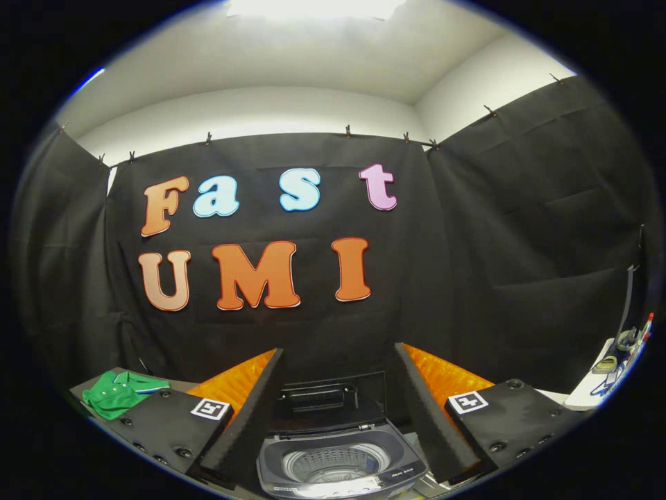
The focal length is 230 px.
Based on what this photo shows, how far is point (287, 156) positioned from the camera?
1.135 metres

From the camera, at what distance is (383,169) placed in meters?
1.211

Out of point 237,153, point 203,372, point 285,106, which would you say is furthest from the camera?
point 285,106

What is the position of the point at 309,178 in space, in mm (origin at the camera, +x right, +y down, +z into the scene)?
(-120, -423, 1112)

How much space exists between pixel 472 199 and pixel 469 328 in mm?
782

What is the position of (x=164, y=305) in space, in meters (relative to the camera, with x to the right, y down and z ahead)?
(-0.806, 0.292, 0.831)

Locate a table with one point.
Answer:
(89, 386)

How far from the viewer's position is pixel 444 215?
1.196 metres

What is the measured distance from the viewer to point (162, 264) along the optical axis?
0.868m

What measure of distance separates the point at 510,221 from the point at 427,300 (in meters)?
0.620

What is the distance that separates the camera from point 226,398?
0.077 metres

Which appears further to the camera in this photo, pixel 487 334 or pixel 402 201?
pixel 402 201

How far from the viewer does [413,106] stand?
5.979ft

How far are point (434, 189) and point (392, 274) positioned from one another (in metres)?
0.672

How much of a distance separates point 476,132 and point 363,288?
3.889ft

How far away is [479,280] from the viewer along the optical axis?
0.955m

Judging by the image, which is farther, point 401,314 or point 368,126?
point 368,126

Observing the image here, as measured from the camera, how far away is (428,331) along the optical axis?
1019 millimetres
